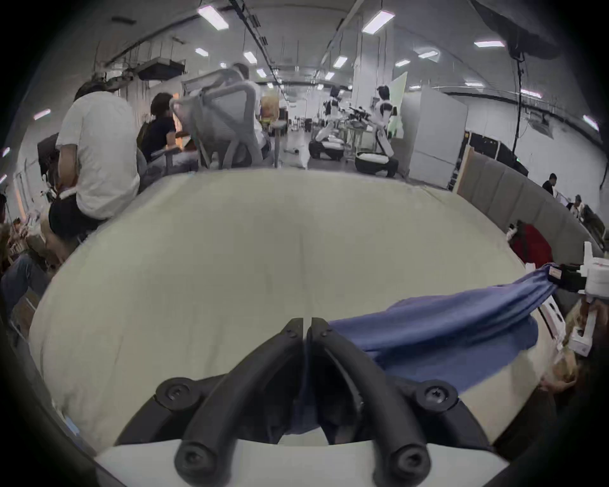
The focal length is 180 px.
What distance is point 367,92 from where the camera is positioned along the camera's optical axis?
388.1cm

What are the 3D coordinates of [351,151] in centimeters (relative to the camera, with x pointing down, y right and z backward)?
(-198.2, 99.2, -347.1)

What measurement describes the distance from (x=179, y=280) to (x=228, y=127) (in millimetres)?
835

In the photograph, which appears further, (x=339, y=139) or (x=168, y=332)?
(x=339, y=139)

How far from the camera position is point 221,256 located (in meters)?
0.356

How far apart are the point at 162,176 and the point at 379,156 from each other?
2.836m

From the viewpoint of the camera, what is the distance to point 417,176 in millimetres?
2634

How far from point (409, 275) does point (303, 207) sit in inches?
14.01

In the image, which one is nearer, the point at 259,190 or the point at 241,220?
the point at 241,220

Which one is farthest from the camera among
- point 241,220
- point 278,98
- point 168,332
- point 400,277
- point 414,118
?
point 414,118

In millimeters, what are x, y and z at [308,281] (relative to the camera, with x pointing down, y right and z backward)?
(68, 7, -322)

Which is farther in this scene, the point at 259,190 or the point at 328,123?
the point at 328,123

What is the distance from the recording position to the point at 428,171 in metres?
2.530

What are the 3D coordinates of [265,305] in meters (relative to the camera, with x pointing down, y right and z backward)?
(0.098, -0.063, -0.275)

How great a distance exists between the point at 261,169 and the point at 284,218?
546 millimetres

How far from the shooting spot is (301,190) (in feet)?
2.184

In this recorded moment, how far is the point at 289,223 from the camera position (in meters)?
0.476

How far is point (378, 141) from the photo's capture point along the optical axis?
2461 millimetres

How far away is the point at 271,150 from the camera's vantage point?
1170mm

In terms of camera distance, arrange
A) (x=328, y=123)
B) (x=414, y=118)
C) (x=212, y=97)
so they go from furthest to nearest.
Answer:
1. (x=328, y=123)
2. (x=414, y=118)
3. (x=212, y=97)

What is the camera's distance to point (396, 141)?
291.3 centimetres

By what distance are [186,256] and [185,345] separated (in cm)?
21.1

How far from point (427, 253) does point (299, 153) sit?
3.883 metres
